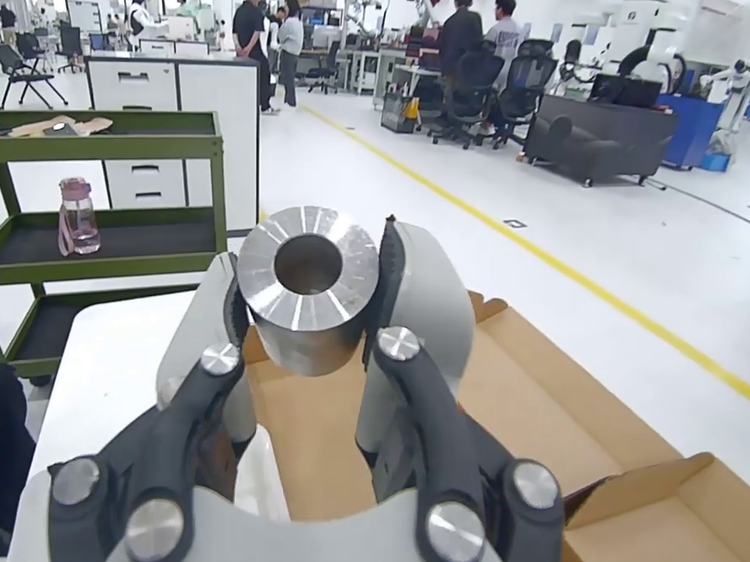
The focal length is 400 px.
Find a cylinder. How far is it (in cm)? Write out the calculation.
Location: (312, 322)
Endpoints: (236, 269), (366, 306)
Span in pixels = sqrt((366 - 236)^2 + (306 - 269)^2) = 135 px
Actual span: about 3.8 cm
Depth = focal length * actual span / span in pixels = 400 * 3.8 / 135 = 11.3 cm
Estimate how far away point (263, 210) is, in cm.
230.8
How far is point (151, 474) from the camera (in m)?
0.064
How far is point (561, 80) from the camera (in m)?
3.258
